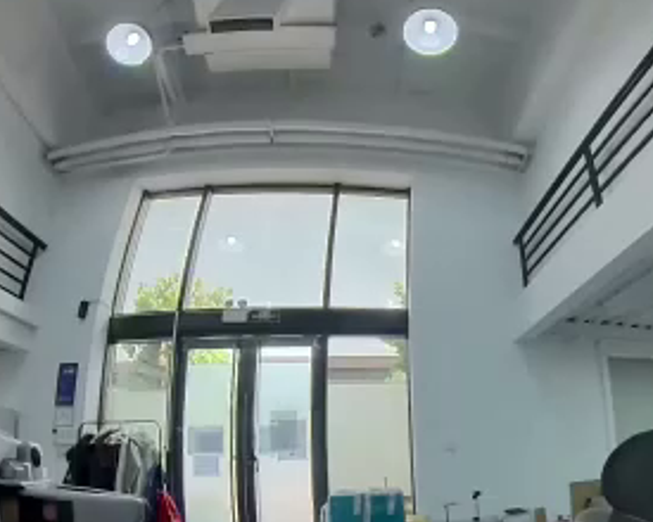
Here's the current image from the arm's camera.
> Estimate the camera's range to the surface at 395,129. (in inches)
173.2
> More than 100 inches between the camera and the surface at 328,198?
yes
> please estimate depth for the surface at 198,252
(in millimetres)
4793
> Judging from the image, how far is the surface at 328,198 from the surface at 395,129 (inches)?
45.1
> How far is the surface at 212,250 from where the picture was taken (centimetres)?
478.4
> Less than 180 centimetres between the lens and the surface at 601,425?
no
